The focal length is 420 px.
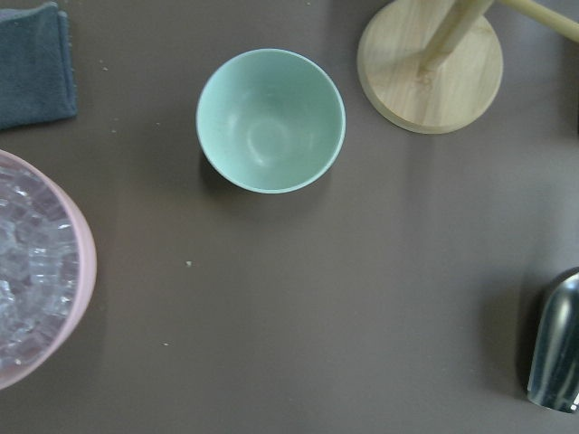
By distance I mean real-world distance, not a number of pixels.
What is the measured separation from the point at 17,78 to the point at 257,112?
0.820 ft

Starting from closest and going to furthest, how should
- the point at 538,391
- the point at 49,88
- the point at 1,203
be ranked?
the point at 1,203 < the point at 538,391 < the point at 49,88

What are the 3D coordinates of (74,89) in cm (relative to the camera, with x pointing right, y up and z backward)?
(-22.4, 13.1, -43.3)

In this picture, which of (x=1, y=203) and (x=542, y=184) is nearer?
(x=1, y=203)

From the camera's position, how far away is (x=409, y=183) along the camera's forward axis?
0.43m

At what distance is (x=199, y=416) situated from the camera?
1.335 ft

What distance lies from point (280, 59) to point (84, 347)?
1.110 ft

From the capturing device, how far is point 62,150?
43.2cm

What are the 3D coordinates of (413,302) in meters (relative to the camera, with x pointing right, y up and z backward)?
(0.123, -0.087, -0.418)

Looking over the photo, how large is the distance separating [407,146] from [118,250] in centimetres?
31.4

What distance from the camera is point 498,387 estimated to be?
1.345 ft

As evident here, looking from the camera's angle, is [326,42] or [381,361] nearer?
[381,361]

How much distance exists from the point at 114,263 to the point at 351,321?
0.24 metres

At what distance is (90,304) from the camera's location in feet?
1.37

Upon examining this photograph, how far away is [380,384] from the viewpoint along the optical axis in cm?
41.1

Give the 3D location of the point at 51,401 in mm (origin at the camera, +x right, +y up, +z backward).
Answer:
(-235, -183, -408)

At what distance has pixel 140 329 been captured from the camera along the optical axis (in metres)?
0.41

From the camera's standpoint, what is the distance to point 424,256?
1.386 feet

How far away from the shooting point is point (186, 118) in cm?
43.5

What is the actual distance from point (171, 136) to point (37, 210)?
5.58 inches

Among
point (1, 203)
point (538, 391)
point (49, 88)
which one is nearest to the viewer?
point (1, 203)

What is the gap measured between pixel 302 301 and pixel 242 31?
0.29 m
